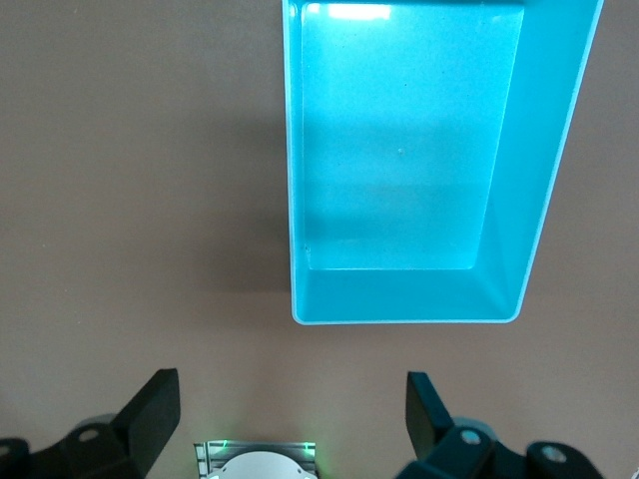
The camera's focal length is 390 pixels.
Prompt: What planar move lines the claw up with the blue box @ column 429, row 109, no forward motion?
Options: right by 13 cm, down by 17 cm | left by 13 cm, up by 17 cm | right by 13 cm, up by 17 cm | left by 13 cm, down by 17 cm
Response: right by 13 cm, up by 17 cm

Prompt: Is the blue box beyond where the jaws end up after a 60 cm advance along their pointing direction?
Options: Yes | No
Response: No

